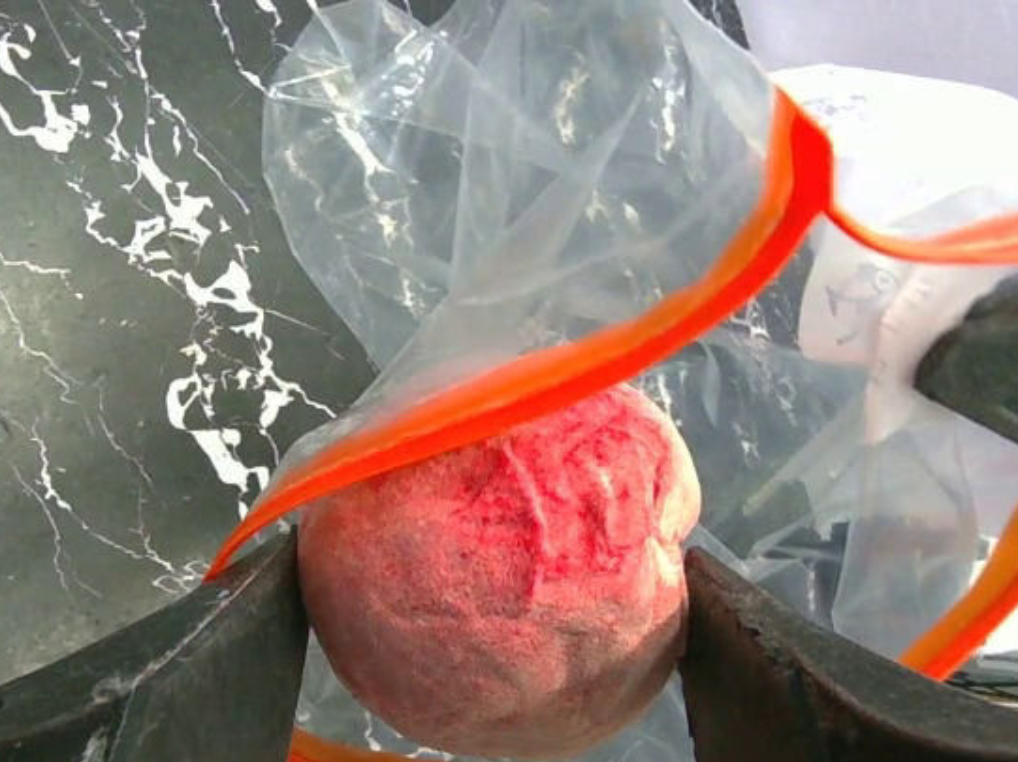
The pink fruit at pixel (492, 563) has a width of 55 millimeters.
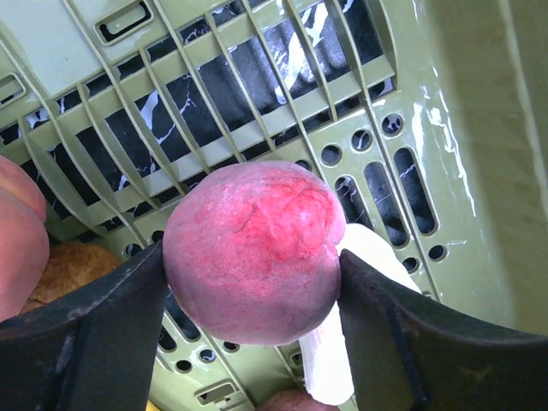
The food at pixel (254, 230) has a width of 58 millimeters.
